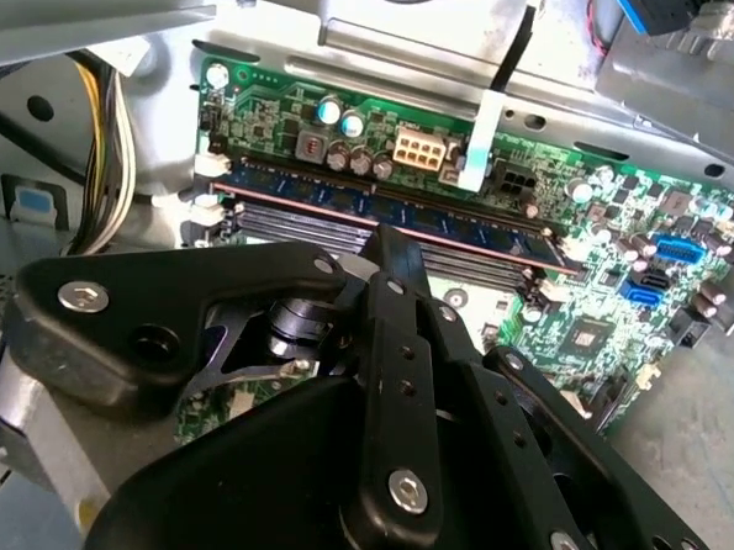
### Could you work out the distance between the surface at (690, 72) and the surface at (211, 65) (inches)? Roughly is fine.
6 inches

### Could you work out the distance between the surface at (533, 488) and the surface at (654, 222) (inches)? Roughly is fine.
7 inches

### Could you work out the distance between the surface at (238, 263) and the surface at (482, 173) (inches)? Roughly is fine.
4 inches

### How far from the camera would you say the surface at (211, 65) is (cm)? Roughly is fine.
18 centimetres

